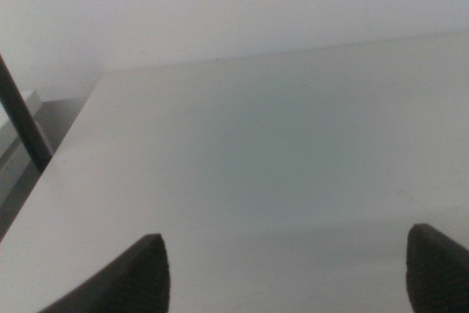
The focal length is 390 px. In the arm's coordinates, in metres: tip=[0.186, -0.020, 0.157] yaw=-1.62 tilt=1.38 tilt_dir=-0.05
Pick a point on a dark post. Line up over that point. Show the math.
Dark post: pixel (21, 113)
Going straight down, the gripper lands: below the image
Offset right in the image ≈ -0.246 m
Offset up in the image ≈ 0.254 m
Image right, in the arm's axes = (cos(yaw), sin(yaw)) = (cos(-1.62), sin(-1.62)) = (-0.049, -0.999)
Image up, in the arm's axes = (-sin(yaw), cos(yaw)) = (0.999, -0.049)
Move = offset right × image right + offset up × image up = -0.246 × (-0.049, -0.999) + 0.254 × (0.999, -0.049) = (0.266, 0.233) m
Target = tip + move = (0.186, -0.020) + (0.266, 0.233) = (0.452, 0.213) m
Distance to move = √(0.266² + 0.233²) = 0.354 m
Lined up before moving (within 0.02 m)? 0.354 ≥ 0.02, so no
